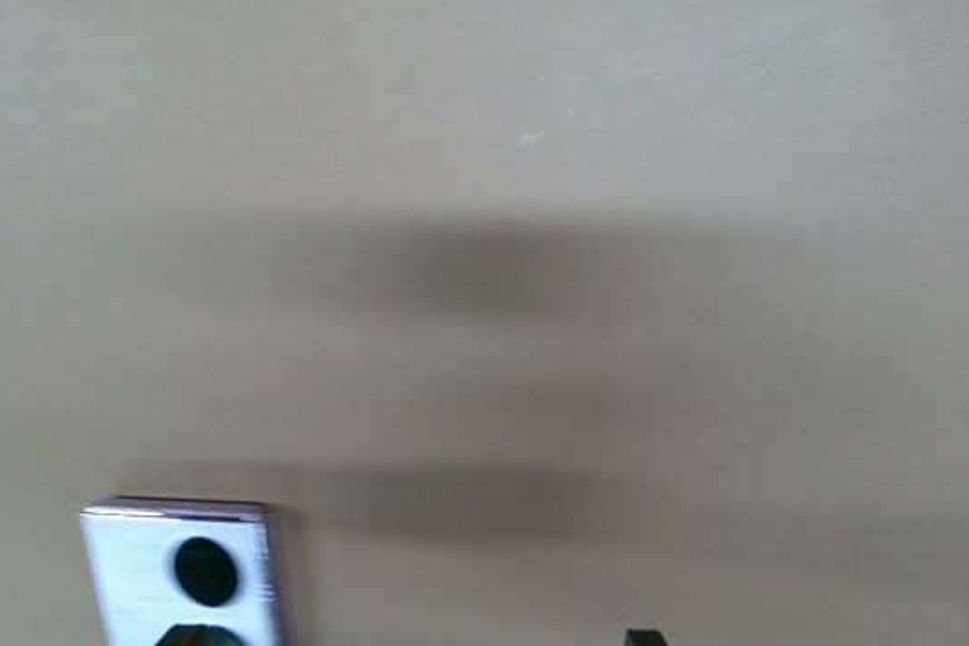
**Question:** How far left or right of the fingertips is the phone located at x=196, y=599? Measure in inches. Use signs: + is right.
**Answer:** -3.8

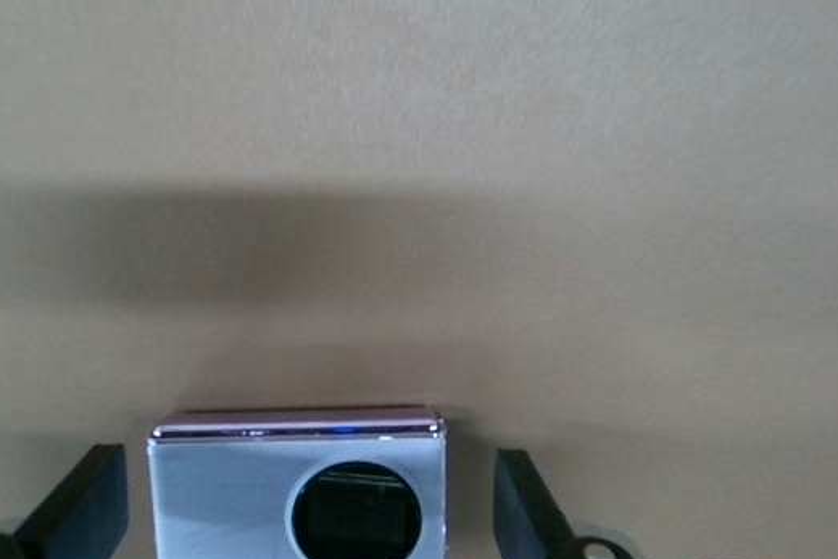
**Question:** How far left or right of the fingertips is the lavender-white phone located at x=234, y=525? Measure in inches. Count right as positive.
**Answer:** -0.7

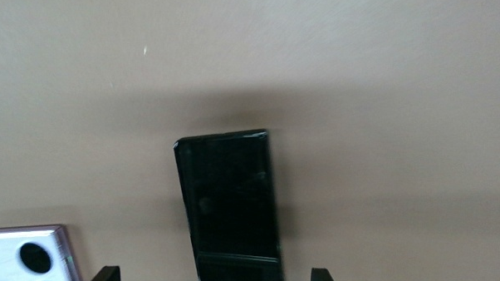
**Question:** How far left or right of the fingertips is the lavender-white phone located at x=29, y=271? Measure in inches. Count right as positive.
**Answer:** -6.8

